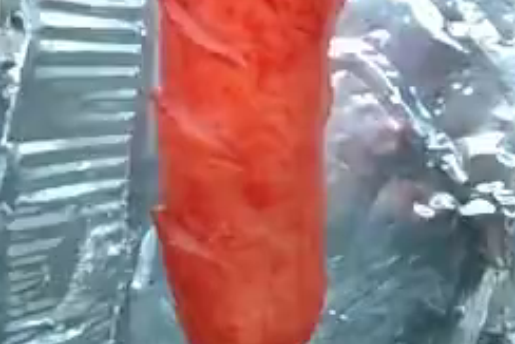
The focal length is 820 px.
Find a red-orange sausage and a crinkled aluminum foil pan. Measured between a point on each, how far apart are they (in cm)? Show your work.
Red-orange sausage: at (258, 36), depth ≈ 10.4 cm
Crinkled aluminum foil pan: at (501, 58), depth ≈ 19.1 cm
Difference across the image ≈ 5.1 cm
Depth difference = 19.1 - 10.4 = 8.7 cm
Straight-line distance = √(difference across the image² + depth difference²) = √(5.1² + 8.7²) = 10.1 cm
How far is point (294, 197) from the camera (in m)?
0.109
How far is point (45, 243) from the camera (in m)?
0.194
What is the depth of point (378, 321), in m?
0.200
